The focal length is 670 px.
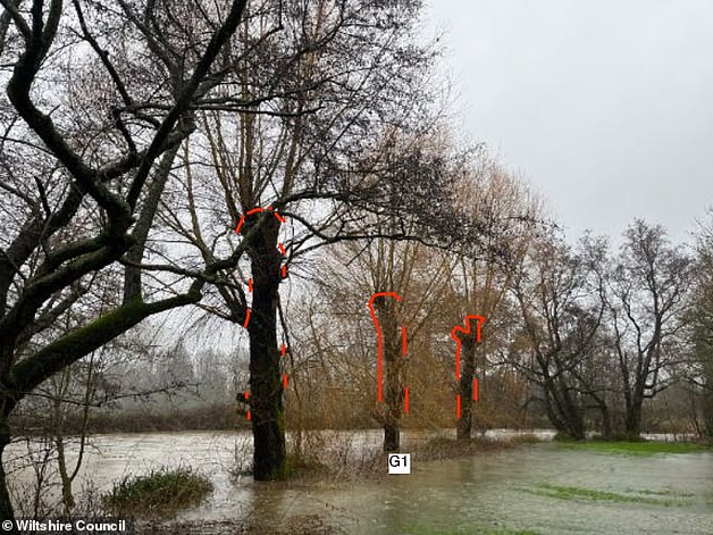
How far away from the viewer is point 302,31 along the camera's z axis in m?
6.52

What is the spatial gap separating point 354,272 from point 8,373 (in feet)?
39.6

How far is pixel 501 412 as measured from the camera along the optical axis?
24.1m

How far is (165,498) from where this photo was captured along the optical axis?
904 centimetres

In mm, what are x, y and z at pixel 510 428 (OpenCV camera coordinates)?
(6446, 6755, 28203)

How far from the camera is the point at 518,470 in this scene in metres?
16.3

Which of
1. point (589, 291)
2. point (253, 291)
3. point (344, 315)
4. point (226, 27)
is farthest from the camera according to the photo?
point (589, 291)

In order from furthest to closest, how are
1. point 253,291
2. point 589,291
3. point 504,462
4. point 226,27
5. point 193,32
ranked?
point 589,291
point 504,462
point 253,291
point 193,32
point 226,27

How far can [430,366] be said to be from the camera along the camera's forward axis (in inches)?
673

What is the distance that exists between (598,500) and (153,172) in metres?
8.66

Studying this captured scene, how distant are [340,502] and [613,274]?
24.3 m

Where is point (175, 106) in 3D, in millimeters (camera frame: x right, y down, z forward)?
(-1228, -1094, 4566)

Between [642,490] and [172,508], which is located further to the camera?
[642,490]

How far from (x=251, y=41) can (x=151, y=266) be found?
2517 millimetres

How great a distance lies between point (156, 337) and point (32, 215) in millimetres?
5605

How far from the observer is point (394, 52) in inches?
283

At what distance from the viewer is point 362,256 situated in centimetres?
1703

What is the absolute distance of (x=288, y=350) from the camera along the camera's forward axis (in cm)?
1200

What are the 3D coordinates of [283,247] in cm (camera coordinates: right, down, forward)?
(-130, -36, 1194)

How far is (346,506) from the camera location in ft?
31.4

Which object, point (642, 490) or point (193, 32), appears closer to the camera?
point (193, 32)

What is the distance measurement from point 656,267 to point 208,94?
2622cm
